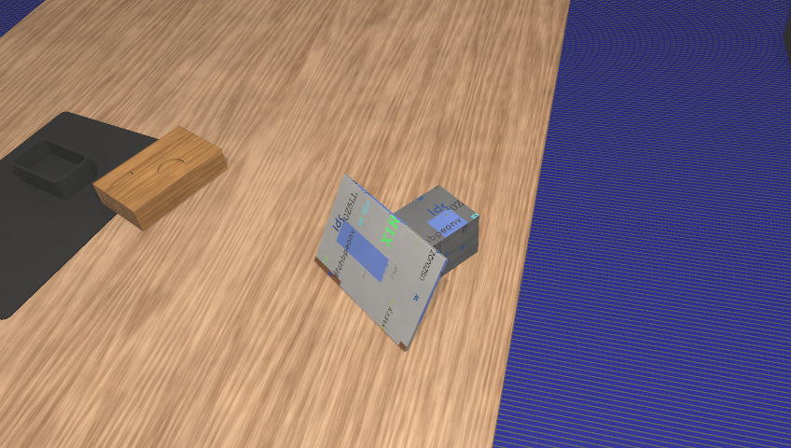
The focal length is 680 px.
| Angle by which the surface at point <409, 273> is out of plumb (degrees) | 30 |
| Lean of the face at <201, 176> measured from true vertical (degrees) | 0 |
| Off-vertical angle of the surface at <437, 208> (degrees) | 90 |
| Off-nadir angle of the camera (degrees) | 44 |
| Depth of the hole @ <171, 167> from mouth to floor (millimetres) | 3 |
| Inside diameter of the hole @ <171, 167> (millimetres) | 32 |
